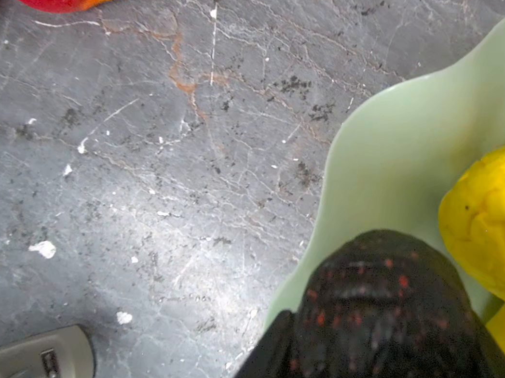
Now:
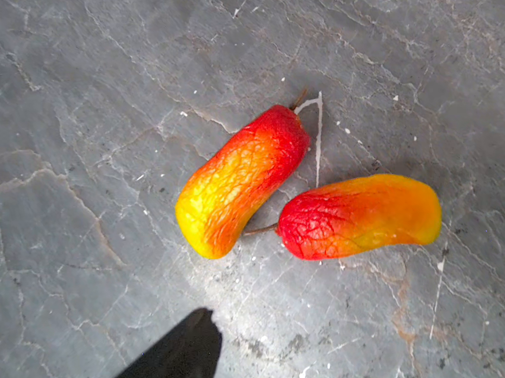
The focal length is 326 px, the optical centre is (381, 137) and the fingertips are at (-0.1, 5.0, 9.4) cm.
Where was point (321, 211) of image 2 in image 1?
out of view
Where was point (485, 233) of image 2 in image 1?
out of view
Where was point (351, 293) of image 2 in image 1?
[121, 57]
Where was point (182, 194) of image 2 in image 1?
out of view
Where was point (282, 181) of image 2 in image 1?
out of view
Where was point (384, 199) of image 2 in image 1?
out of view
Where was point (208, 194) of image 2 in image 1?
out of view
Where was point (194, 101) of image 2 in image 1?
out of view
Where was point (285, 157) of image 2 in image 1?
out of view
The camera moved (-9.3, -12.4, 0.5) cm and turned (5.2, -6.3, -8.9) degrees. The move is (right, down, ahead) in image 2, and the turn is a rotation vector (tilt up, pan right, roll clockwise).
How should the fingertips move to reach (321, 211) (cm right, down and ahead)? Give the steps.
In image 1: out of view, so can't triangulate
Estimated depth ~ 15.4 cm
Right of the camera ~ -2.8 cm
Down from the camera ~ 3.3 cm
Offset = (right, down, depth) - fingertips = (-2.8, 3.3, 15.4) - (-0.1, 5.0, 9.4) = (-2.7, -1.7, 6.0) cm
Between the fingers? no
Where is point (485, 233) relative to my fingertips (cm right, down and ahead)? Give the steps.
In image 1: out of view, so can't triangulate
Estimated depth ~ 18.1 cm
Right of the camera ~ 5.8 cm
Down from the camera ~ 5.0 cm
Offset = (right, down, depth) - fingertips = (5.8, 5.0, 18.1) - (-0.1, 5.0, 9.4) = (5.9, 0.0, 8.7) cm
Between the fingers? no
